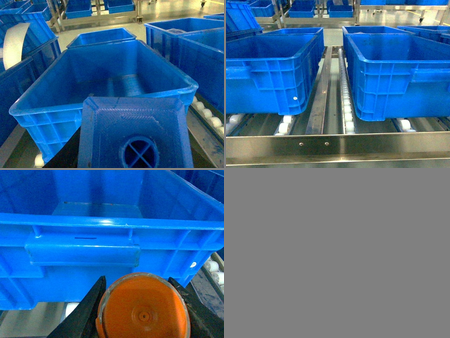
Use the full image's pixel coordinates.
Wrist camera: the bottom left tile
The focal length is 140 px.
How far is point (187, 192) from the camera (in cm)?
22.2
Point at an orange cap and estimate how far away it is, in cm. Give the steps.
Pixel: (143, 310)
Edge pixels: (99, 305), (185, 305)
Size in the image = 185 − 99 = 86 px
Real size ≈ 4.1 cm
Distance from the camera = focal length × real size ÷ size in the image = 140 × 4.1 ÷ 86 = 6.7 cm
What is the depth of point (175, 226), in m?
0.13
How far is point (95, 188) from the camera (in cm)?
48.6
